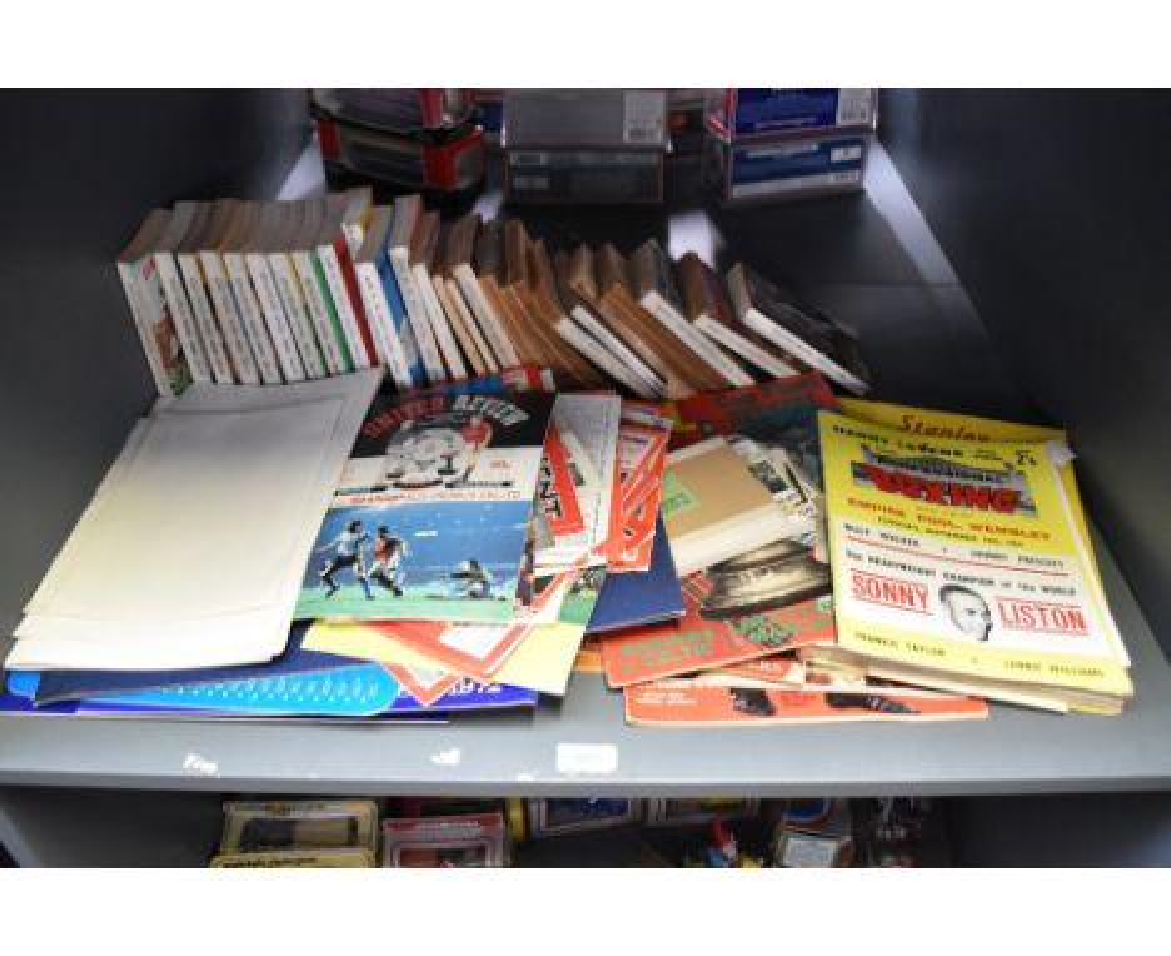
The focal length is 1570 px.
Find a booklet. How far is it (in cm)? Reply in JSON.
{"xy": [431, 511], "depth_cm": 126.5}
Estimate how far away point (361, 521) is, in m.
1.261
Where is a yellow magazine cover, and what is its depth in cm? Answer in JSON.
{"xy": [964, 559], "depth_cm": 123.7}
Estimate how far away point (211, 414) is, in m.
1.393
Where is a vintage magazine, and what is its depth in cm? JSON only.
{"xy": [786, 706], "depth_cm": 117.8}
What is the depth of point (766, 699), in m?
1.185
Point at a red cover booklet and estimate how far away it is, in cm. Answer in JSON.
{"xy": [711, 641], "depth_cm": 120.7}
